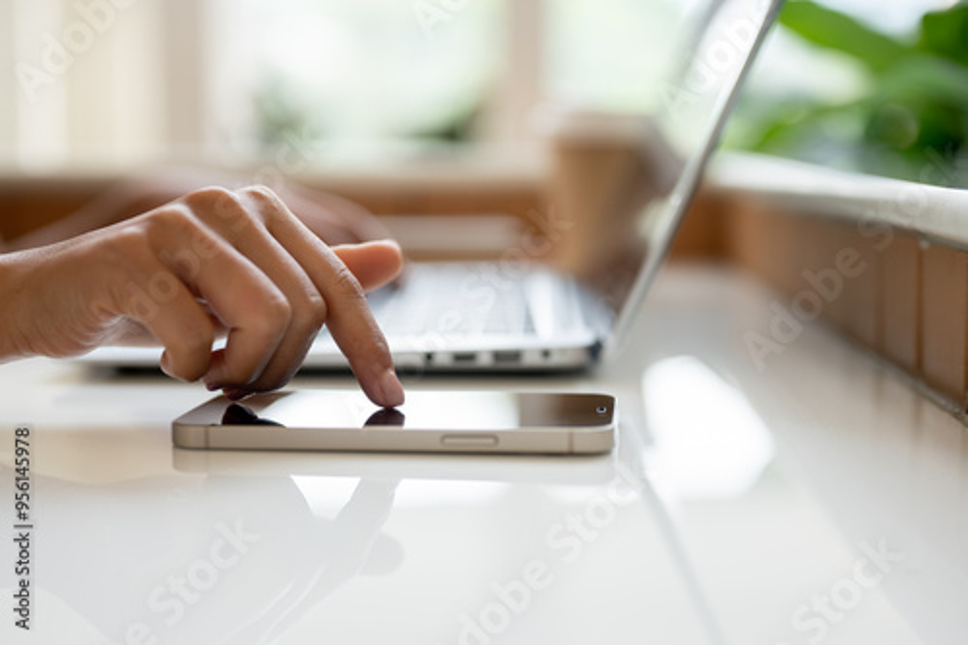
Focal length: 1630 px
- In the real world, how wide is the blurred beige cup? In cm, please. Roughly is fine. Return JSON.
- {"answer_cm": 8}
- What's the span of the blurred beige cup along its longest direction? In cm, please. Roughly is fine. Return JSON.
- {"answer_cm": 11}
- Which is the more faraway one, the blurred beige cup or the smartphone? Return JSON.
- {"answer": "blurred beige cup"}
